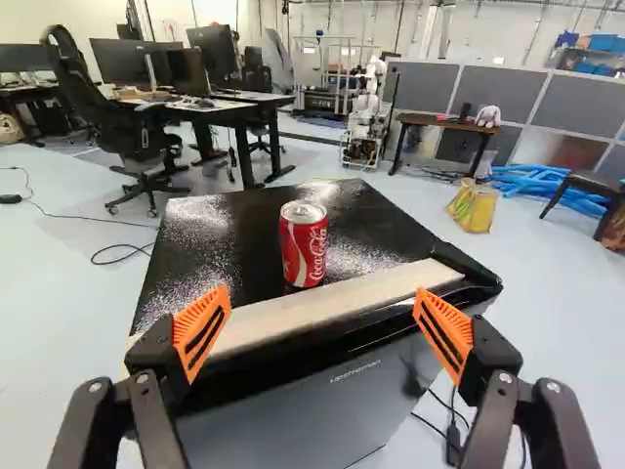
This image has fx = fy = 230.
farther of the can at 304,245 and the point at 132,211	point at 132,211
the point at 506,216 or the point at 84,92 in front	point at 84,92
nearer item, the point at 247,232 vs the point at 259,197	point at 247,232
